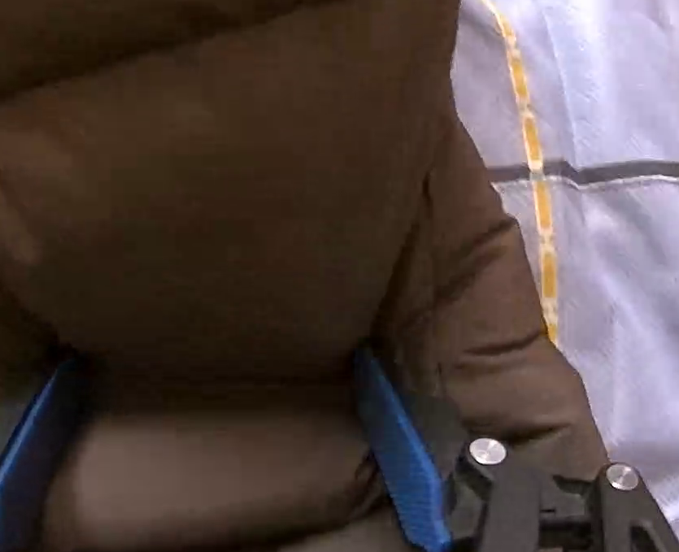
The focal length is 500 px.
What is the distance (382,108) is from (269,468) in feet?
0.216

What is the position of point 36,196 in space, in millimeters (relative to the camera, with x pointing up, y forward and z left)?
(11, 62, 43)

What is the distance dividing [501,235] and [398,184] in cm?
3.2

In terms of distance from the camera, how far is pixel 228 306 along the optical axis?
8.5 centimetres

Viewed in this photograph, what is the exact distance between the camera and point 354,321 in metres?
0.100

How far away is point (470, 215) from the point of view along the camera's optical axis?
0.101 m

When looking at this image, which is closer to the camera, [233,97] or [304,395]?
[233,97]

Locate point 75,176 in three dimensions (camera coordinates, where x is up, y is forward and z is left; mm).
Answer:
(14, 62, 36)

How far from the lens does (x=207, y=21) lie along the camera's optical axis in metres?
0.057

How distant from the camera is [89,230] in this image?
66mm

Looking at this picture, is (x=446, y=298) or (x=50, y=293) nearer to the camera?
(x=50, y=293)

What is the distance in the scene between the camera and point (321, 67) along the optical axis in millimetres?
65

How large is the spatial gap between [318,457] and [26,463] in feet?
0.174

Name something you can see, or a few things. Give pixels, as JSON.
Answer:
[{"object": "light blue checked sheet", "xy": [676, 106]}]

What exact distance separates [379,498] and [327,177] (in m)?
0.063

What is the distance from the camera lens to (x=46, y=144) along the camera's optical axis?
0.194 ft

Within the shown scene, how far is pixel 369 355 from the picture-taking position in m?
0.102
